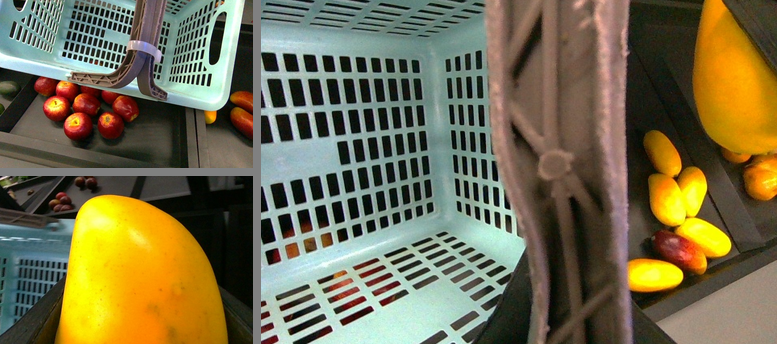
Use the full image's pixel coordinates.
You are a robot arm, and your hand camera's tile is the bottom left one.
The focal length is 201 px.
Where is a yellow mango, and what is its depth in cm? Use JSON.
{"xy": [142, 277], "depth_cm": 6.3}
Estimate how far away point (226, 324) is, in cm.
7.2
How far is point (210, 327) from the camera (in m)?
0.063
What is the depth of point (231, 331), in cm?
7.1
